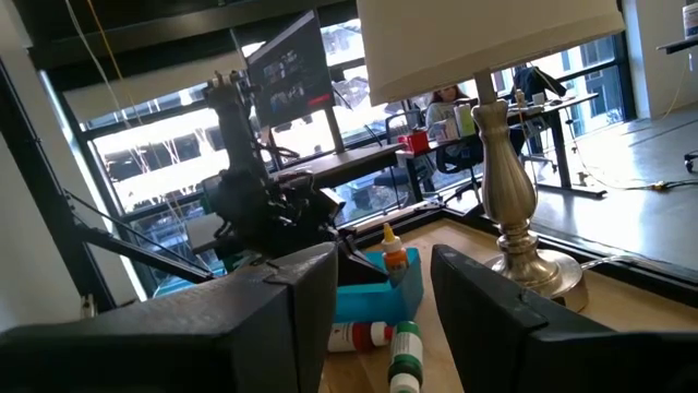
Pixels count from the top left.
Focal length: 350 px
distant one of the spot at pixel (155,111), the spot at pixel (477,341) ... the spot at pixel (155,111)
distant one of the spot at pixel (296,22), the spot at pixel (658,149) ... the spot at pixel (658,149)
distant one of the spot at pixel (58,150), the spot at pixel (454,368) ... the spot at pixel (58,150)
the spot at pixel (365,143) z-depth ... 3.6 meters
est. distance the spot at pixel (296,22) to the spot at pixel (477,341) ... 1.3 meters
